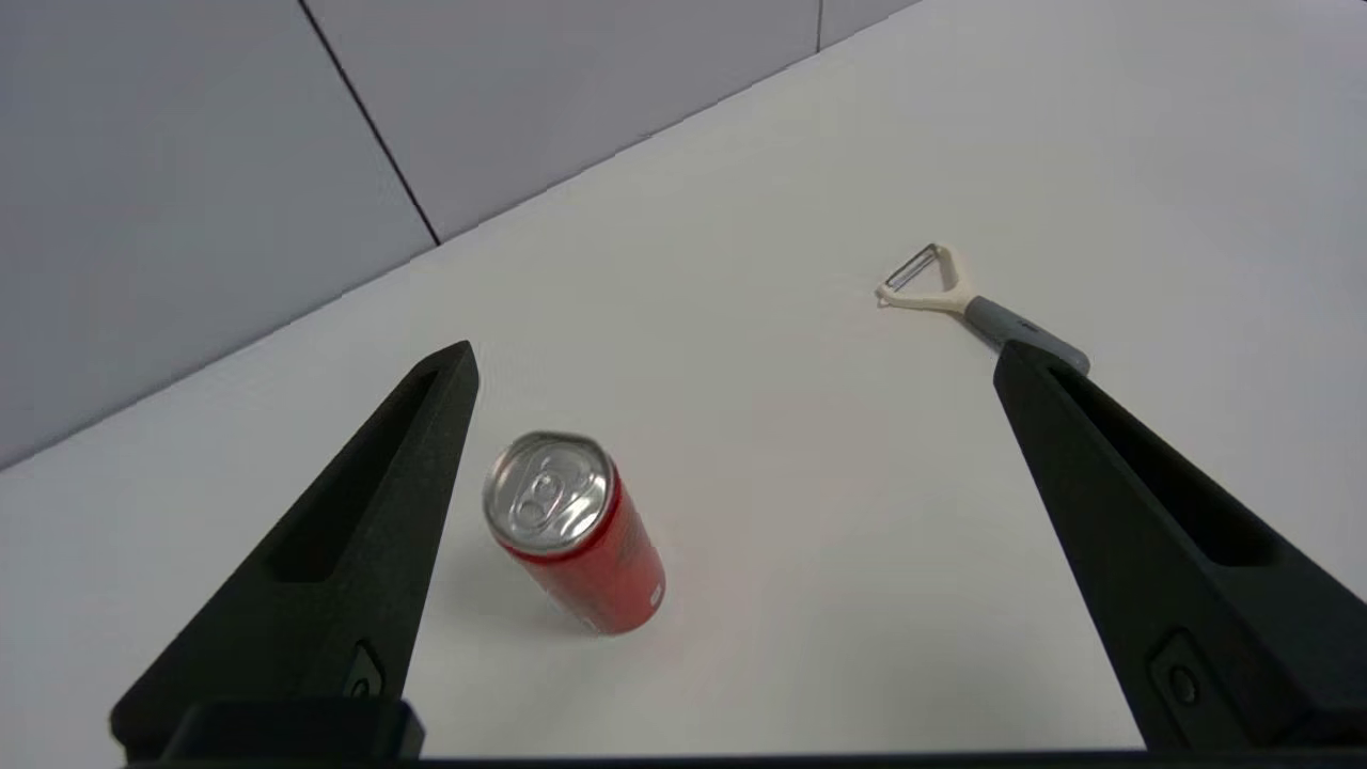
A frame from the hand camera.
Suppose a fan blew on the grey handle from the side that faces the centre of the picture. Which way would it get pushed, left or right? -> right
In a 1x2 grid whose cells are indexed by decreasing x, which cell contains the grey handle, column 1 or column 0? -> column 0
